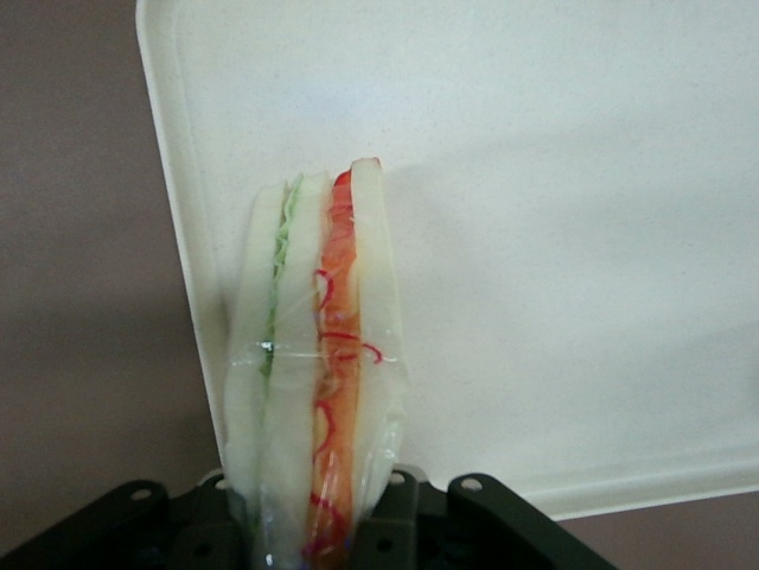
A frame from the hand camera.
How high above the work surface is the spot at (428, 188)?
about 0 millimetres
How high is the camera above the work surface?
about 208 millimetres
